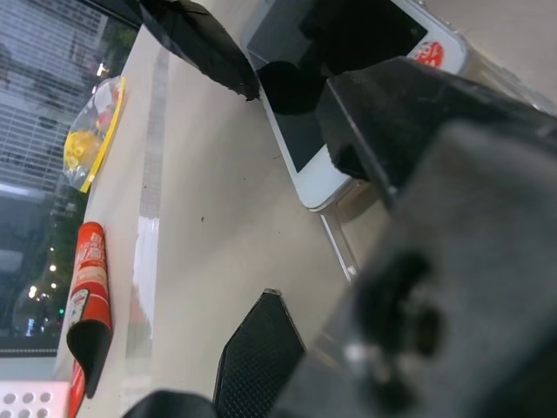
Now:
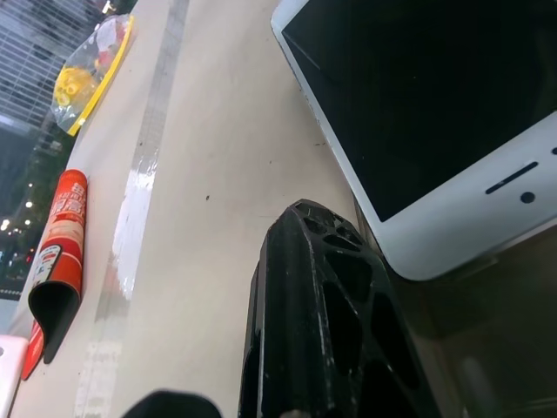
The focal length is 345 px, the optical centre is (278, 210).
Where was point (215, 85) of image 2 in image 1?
[200, 124]
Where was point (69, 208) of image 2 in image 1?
[90, 256]
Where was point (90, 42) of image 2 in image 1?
[89, 106]
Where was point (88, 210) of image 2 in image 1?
[107, 255]
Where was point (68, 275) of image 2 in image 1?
[98, 313]
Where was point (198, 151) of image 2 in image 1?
[194, 182]
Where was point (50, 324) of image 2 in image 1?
[88, 362]
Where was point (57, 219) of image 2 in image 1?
[82, 266]
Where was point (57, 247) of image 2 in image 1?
[85, 291]
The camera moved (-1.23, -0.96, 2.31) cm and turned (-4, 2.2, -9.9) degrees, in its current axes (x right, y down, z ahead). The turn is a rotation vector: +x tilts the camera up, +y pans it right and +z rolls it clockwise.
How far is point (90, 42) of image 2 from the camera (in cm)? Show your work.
In image 1: (89, 106)
Lens distortion: small
Corrected for the turn = (89, 106) rotated by (4, -2.2, 9.9) degrees = (90, 43)
Parallax in y = 43 − 42 = 1 px, too small to triangulate
Estimated depth ≈ 47.4 cm
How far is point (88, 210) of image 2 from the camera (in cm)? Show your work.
In image 1: (107, 255)
Lens distortion: small
Corrected for the turn = (107, 255) rotated by (4, -2.2, 9.9) degrees = (88, 200)
Parallax in y = 200 − 210 = -10 px
Pixels from centre = 200 − 210 = -10 px
Depth = (focal length × move down − pixels from centre × move ahead) ÷ parallax = (345 × (-0.96) − (-10) × 2.31) ÷ (-10) = (-331.2 − (-23.1)) ÷ (-10) = -308.1 ÷ (-10) = 30.8 cm
